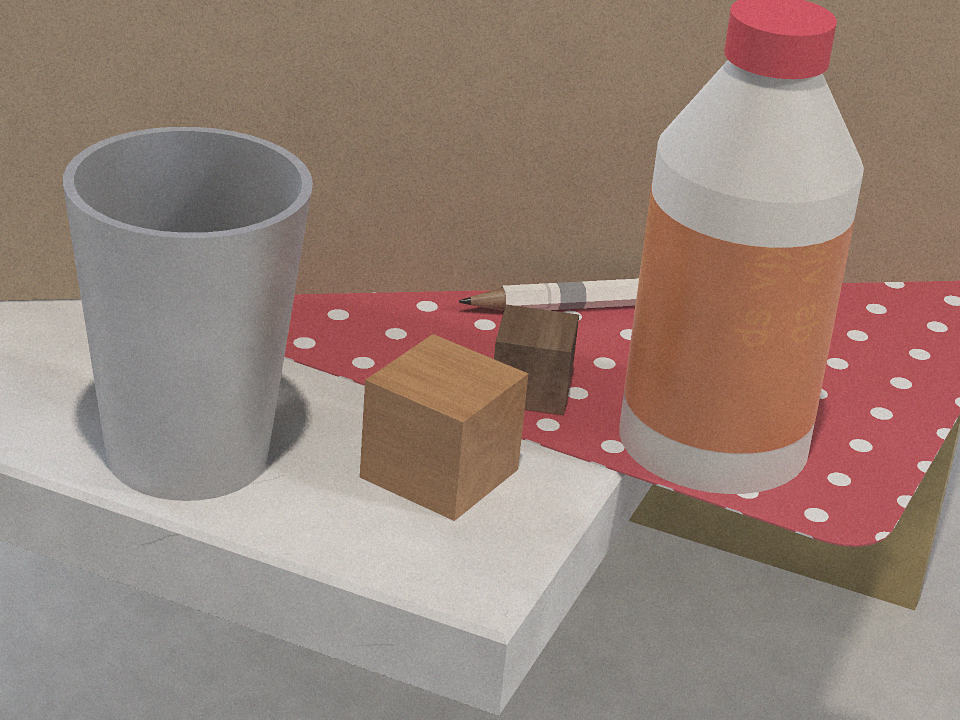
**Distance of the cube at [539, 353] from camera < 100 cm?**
Yes.

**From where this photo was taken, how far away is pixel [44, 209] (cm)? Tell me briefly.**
Roughly 67.3 cm.

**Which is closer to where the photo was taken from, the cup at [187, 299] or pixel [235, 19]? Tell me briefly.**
The cup at [187, 299], I think.

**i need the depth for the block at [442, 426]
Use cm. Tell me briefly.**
Roughly 58.8 cm.

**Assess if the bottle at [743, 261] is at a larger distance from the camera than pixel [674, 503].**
No.

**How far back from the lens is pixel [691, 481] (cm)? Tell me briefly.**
Roughly 62.2 cm from the viewpoint.

